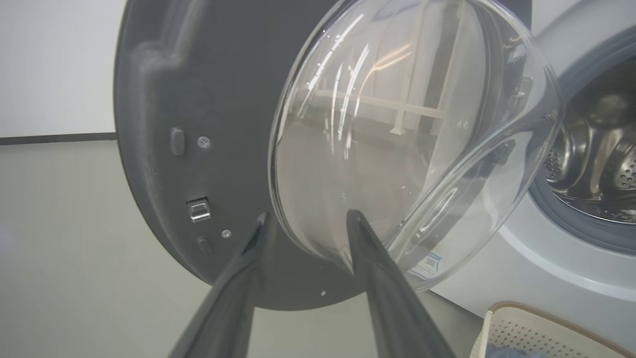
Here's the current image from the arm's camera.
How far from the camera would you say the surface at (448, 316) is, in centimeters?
54.6 cm
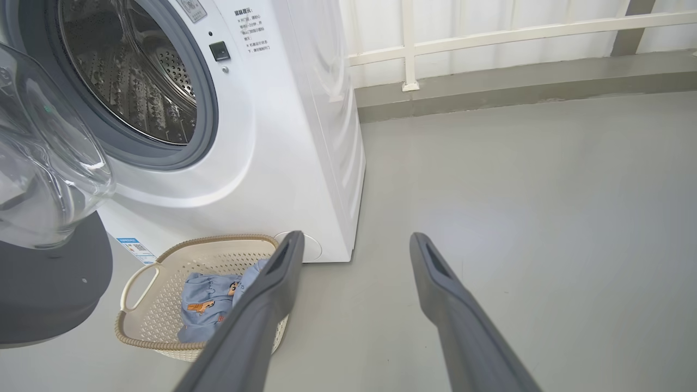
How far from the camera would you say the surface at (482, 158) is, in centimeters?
80.0 cm
